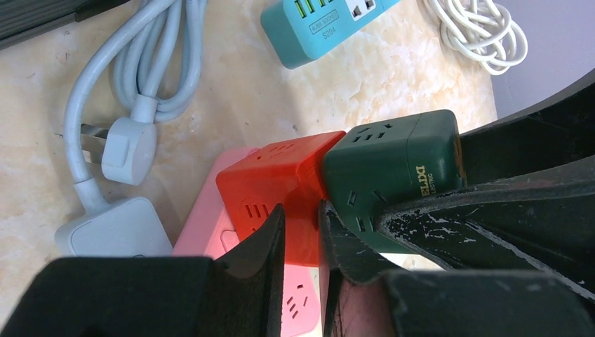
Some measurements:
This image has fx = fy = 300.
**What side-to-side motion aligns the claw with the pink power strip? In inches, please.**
Left 2.1 inches.

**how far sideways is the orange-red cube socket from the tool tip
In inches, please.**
Left 0.5 inches.

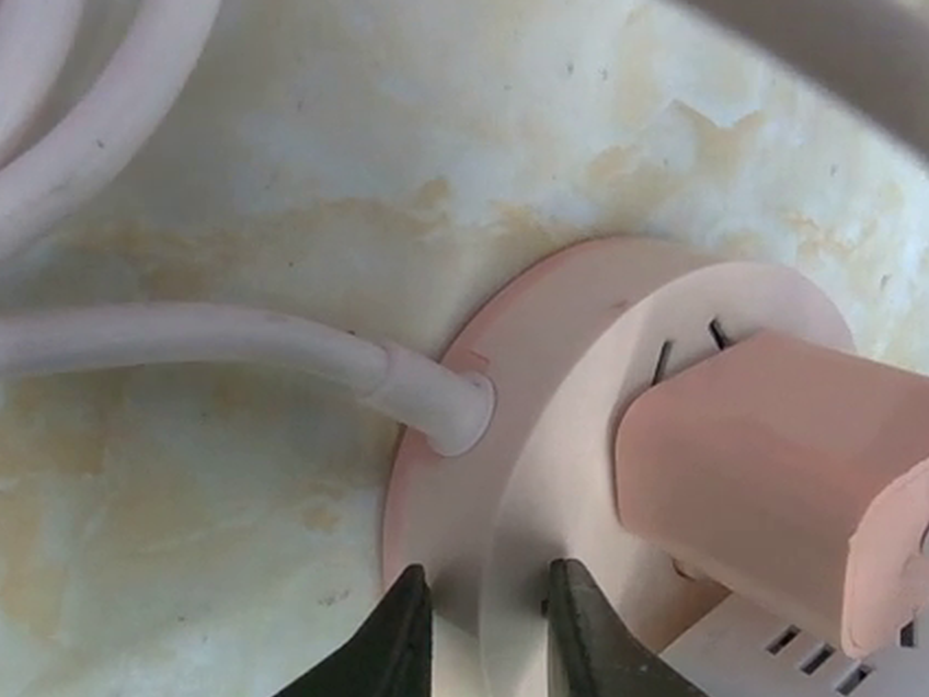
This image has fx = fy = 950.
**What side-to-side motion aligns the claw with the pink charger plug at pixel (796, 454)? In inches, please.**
Right 1.6 inches.

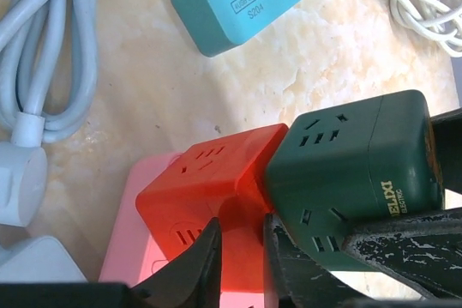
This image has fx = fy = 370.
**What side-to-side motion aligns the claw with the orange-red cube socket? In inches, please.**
Left 0.5 inches.

